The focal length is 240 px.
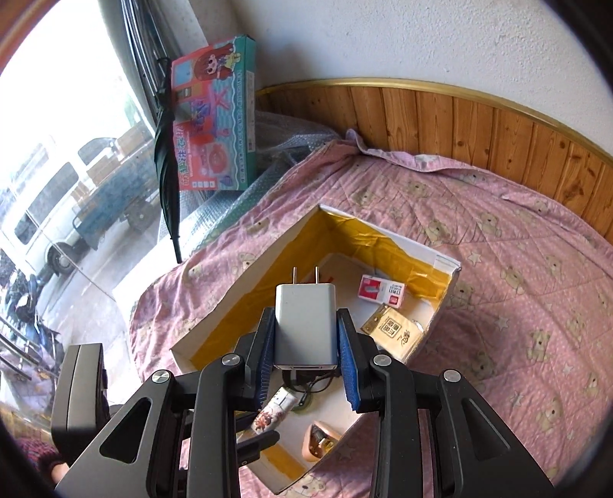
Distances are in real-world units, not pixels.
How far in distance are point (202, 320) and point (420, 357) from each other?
301mm

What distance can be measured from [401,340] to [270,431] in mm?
210

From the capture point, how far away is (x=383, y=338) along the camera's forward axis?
0.293m

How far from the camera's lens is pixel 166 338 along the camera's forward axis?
1.364 ft

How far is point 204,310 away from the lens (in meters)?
0.440

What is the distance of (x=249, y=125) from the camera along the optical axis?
587mm

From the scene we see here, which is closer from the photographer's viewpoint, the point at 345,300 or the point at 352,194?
the point at 345,300

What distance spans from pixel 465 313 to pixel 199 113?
0.817 meters

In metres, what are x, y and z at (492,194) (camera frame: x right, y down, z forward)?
(0.424, -0.134, 0.392)

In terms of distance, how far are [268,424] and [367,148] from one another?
68.0 cm

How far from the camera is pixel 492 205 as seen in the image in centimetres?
37.9

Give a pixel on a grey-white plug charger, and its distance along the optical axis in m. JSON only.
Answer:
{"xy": [305, 325], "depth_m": 0.109}

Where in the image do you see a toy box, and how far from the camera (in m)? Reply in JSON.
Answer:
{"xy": [214, 118], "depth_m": 0.574}

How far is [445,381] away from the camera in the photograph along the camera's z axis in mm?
61

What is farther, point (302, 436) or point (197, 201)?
point (197, 201)

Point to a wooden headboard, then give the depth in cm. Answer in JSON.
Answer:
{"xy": [479, 126], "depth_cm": 33.7}

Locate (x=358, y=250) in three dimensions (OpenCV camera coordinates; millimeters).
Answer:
(86, -6, 366)

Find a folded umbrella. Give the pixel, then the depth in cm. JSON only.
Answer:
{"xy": [166, 153], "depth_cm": 54.9}

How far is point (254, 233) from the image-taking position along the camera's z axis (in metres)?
0.539

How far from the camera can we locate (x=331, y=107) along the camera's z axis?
0.597m

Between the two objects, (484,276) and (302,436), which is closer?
(302,436)
